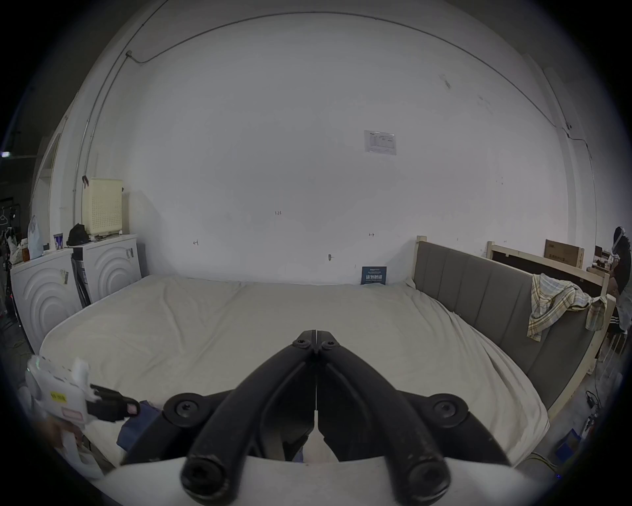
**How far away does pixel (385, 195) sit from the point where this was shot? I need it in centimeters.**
~115.2 centimeters

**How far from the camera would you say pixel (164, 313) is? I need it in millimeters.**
~654 millimeters

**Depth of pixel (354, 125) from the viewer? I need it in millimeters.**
~1060 millimeters

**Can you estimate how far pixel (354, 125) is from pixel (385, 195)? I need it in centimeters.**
~53.3 centimeters

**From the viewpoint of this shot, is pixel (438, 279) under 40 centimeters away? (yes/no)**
no

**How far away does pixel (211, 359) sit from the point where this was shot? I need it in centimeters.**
~46.9 centimeters

